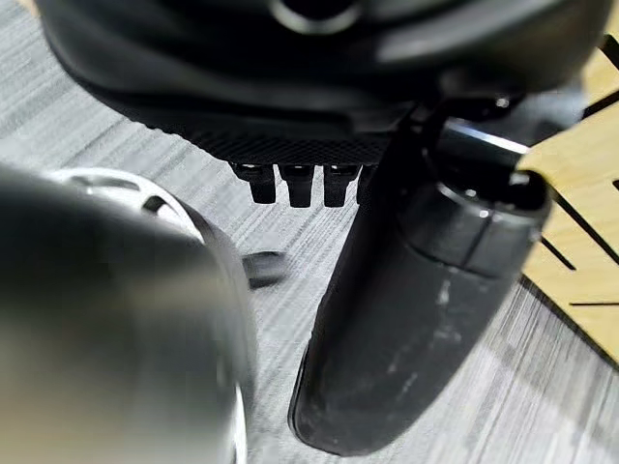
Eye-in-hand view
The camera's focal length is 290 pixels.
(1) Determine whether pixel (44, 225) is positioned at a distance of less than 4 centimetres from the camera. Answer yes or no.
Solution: No
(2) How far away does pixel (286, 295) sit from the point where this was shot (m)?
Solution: 0.626 metres
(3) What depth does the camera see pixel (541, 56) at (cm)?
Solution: 4.3 centimetres
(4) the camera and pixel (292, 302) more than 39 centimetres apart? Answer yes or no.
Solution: Yes
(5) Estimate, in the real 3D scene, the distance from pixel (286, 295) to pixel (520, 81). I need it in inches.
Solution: 23.8 inches
